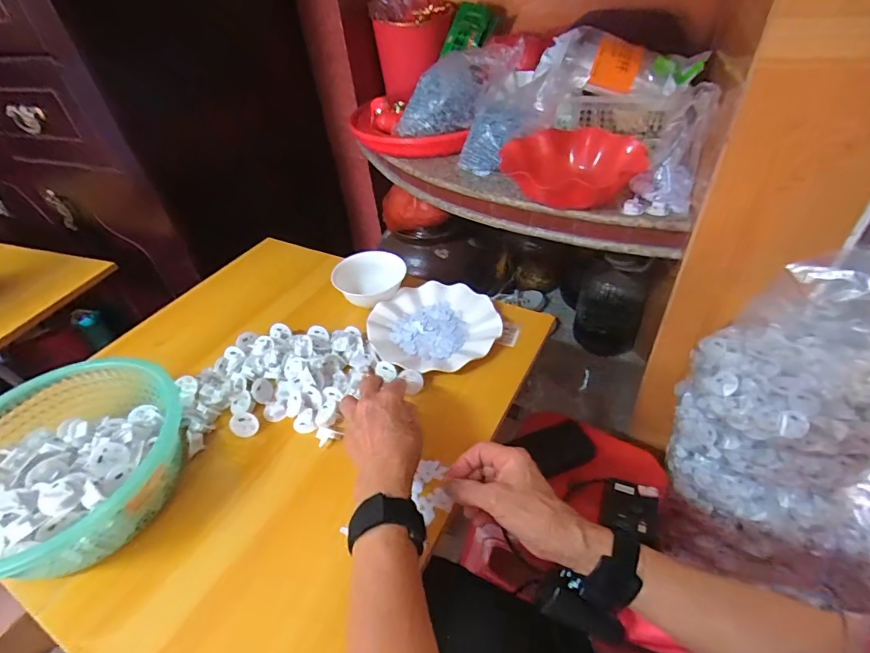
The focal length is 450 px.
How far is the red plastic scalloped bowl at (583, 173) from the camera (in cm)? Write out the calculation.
Opposite edges: (499, 167), (648, 167)
Real size: about 24.5 cm
Size in the image = 648 - 499 = 149 px
Distance = focal length * real size / size in the image = 450 * 24.5 / 149 = 74.0 cm
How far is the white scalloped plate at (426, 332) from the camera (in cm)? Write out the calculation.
Opposite edges: (366, 327), (503, 327)
Real size: about 19.7 cm
Size in the image = 503 - 366 = 137 px
Distance = focal length * real size / size in the image = 450 * 19.7 / 137 = 64.7 cm
